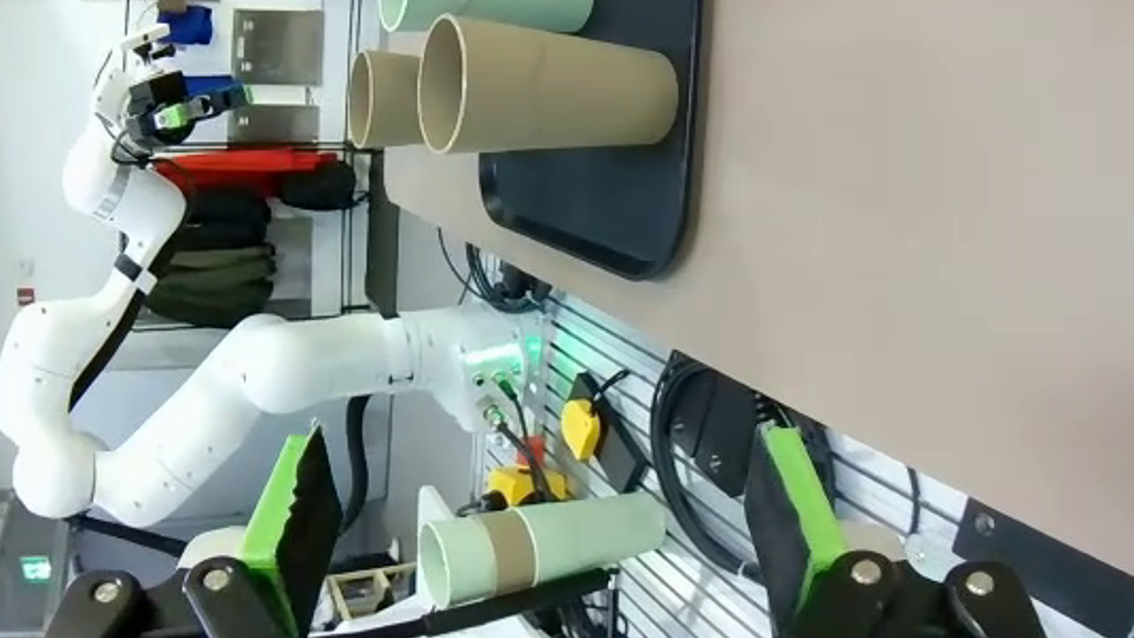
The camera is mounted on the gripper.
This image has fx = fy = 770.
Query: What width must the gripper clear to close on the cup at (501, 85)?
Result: 7.1 centimeters.
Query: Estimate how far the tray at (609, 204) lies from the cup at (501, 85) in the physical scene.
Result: 18.2 centimeters.
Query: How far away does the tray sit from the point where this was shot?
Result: 58.6 centimeters.
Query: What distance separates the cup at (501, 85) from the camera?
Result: 43.5 centimeters.
